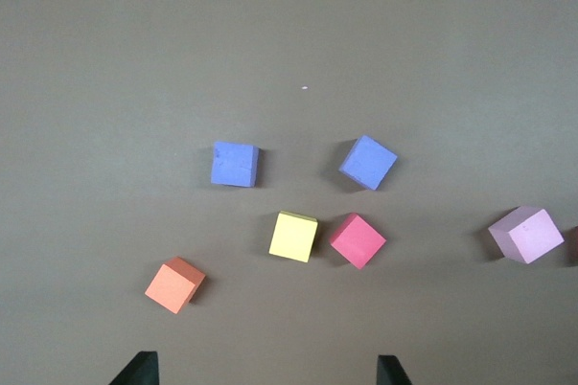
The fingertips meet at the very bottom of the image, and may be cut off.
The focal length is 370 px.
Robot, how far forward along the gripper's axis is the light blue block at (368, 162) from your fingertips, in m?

0.393

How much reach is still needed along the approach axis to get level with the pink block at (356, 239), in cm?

40.0

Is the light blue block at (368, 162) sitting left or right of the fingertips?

right

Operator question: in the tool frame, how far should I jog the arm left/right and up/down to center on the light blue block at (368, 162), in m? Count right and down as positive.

(0.122, -0.133)

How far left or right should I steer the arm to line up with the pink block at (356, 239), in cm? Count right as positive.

10.7

